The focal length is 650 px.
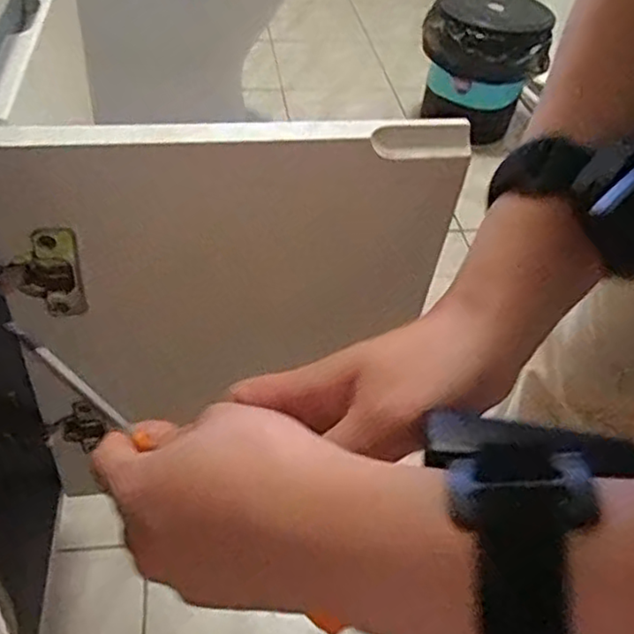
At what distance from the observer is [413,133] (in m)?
0.33

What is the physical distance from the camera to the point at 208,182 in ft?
1.22

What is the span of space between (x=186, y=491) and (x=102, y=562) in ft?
2.02

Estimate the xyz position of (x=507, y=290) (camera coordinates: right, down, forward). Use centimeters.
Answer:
(7.5, -1.1, 25.8)

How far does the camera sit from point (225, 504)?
0.650 feet

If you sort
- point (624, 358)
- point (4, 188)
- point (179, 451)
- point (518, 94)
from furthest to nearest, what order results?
point (518, 94) > point (624, 358) > point (4, 188) > point (179, 451)

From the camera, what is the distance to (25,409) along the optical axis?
1.402 feet

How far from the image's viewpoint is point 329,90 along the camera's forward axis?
1457mm

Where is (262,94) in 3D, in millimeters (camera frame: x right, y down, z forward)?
(-122, -500, 1421)

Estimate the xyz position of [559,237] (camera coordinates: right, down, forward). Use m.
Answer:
(0.097, -0.032, 0.263)

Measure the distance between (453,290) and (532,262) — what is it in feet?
0.11

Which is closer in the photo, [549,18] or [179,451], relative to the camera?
[179,451]

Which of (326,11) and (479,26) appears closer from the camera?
(479,26)

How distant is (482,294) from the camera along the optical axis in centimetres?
26.1

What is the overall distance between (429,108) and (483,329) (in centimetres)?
128.4

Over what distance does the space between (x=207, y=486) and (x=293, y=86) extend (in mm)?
1365

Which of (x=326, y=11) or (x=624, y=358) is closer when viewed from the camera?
(x=624, y=358)

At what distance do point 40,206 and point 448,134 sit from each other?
0.22 m

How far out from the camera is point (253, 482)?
0.20 meters

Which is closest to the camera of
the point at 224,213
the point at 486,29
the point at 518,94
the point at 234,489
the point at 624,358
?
the point at 234,489

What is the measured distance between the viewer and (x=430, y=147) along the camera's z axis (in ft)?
1.08

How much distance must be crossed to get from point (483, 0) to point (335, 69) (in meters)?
0.38

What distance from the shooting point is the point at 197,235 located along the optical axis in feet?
1.27
